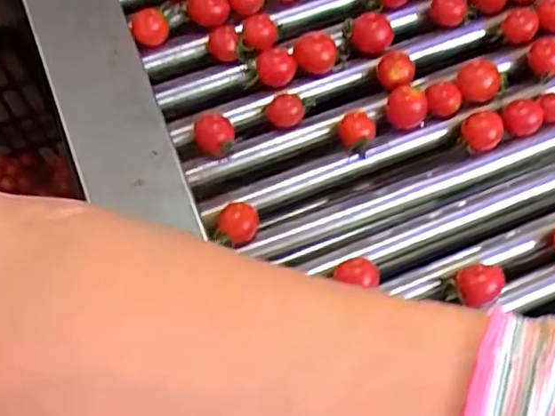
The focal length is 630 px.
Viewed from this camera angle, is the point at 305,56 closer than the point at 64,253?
No

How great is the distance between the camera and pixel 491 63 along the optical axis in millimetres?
465

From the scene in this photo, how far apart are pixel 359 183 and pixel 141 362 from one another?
0.272 metres

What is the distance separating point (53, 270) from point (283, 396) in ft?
0.278

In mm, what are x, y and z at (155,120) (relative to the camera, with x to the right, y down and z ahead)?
(-78, -56, 407)

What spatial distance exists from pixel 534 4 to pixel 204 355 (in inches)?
16.46

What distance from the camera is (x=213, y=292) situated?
207 mm

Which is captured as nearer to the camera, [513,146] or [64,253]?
[64,253]

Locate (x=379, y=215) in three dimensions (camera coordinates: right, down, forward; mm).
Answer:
(70, 5, 433)

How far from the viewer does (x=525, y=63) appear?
0.469 m

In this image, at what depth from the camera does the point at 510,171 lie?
1.445 feet

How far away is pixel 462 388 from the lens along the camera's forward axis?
0.190 meters

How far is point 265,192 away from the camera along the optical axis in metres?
0.437

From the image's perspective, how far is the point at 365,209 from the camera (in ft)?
1.413

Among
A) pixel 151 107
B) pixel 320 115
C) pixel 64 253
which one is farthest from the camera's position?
pixel 320 115

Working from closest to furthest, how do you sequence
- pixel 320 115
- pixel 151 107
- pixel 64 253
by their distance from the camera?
pixel 64 253
pixel 151 107
pixel 320 115

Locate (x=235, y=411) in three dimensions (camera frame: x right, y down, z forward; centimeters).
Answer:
(-1.3, 6.3, 19.6)

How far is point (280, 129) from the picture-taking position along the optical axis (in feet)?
1.463

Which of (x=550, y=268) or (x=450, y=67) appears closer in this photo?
(x=550, y=268)

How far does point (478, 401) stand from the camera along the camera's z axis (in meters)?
0.190

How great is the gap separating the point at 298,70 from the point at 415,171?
4.58 inches

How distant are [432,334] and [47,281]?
0.124 m

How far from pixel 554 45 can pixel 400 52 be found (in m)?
0.112
